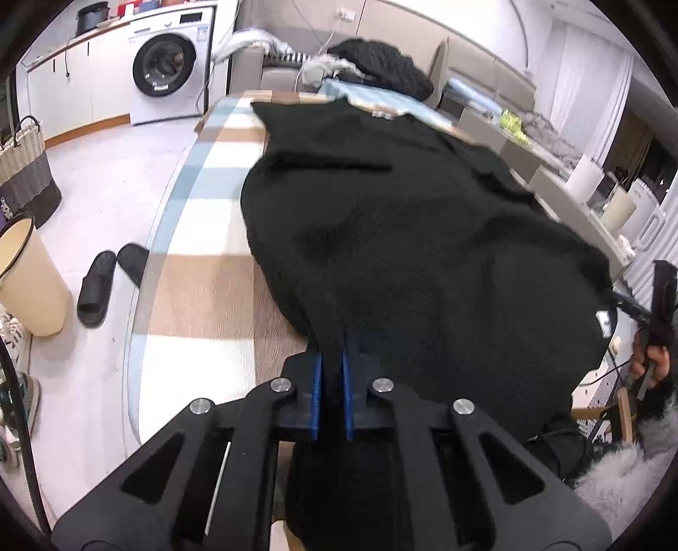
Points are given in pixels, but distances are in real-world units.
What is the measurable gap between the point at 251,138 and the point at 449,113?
3359mm

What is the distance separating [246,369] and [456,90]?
387.4cm

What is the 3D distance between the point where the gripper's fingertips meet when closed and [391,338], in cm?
4.4

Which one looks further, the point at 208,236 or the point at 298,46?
the point at 298,46

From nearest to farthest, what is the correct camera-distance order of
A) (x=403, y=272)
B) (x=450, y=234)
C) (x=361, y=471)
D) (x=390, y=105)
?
(x=361, y=471), (x=403, y=272), (x=450, y=234), (x=390, y=105)

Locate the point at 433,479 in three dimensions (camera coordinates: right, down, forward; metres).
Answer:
(0.023, 0.047, 0.040)

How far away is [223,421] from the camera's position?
6.5 cm

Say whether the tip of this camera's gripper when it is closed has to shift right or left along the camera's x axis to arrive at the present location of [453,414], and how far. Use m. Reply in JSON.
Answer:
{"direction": "right", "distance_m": 0.036}

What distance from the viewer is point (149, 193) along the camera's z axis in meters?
1.026

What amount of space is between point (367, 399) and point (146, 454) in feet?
0.227

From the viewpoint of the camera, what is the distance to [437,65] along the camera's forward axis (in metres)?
2.648

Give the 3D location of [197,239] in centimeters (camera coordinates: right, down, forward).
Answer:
(-10.7, -2.2, 19.0)

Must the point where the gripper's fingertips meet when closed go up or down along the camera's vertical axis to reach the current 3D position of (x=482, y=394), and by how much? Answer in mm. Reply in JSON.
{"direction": "down", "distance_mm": 48}

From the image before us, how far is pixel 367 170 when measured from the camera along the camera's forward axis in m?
0.286

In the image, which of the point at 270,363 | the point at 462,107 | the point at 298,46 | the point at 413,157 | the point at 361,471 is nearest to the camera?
the point at 361,471

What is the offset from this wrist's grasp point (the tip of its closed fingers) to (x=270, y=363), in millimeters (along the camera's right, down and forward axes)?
(-34, 19, 6)

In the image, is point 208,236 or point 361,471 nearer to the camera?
point 361,471

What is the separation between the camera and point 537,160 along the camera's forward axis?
0.898 m

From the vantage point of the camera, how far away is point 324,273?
16.9cm

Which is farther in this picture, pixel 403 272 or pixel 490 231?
pixel 490 231

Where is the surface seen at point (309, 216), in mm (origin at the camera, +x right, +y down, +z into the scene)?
(-17, -40, 201)

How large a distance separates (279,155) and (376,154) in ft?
0.434

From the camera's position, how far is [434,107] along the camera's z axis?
2766 mm

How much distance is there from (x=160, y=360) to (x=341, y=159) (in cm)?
26.0

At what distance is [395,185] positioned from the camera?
0.869 ft

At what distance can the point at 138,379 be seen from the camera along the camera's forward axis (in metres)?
0.108

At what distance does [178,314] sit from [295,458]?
109mm
